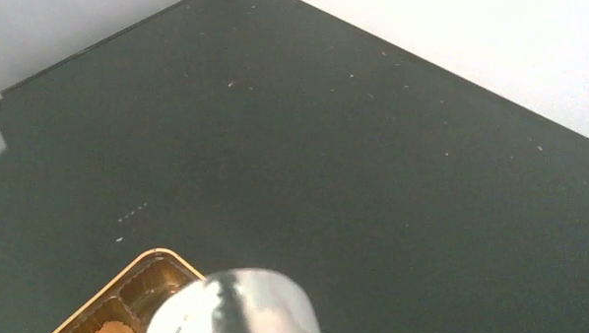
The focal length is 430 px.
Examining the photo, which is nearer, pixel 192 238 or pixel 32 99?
pixel 192 238

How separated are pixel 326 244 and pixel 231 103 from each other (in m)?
0.201

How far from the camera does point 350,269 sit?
356 millimetres

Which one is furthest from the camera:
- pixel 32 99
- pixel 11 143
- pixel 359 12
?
pixel 359 12

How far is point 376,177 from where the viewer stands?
419 millimetres

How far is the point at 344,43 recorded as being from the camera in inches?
22.00

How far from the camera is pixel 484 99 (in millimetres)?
497

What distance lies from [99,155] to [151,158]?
2.17 inches

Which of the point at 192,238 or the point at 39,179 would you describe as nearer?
the point at 192,238

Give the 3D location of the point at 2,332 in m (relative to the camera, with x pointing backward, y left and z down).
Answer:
(-0.302, 0.225, 0.129)

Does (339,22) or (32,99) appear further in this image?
(339,22)

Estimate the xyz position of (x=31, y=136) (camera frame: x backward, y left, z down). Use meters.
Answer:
(-0.436, 0.287, -0.033)

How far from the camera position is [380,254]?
1.199ft

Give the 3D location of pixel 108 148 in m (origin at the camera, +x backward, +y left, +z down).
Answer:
(-0.429, 0.195, -0.019)

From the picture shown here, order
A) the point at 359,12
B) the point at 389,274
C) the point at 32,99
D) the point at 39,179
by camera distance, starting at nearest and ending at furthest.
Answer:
the point at 389,274 → the point at 39,179 → the point at 32,99 → the point at 359,12

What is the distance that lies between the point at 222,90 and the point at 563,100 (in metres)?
0.365

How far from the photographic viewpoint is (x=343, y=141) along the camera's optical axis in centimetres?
44.8

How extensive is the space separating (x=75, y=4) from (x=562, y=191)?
0.618 metres

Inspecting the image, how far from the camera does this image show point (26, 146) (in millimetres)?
427

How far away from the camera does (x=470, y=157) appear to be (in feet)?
1.450

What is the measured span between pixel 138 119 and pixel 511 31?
16.04 inches

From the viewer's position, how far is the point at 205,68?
519 millimetres

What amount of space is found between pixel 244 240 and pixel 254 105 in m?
0.172
